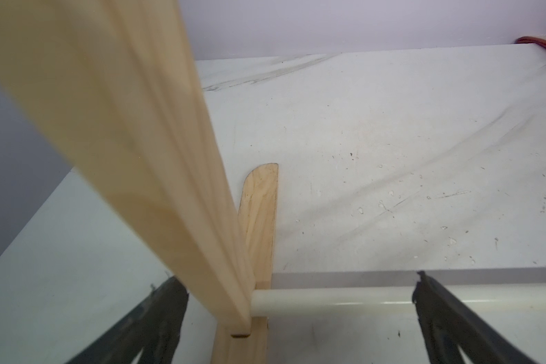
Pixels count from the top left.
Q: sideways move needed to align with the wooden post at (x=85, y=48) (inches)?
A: left by 1.1
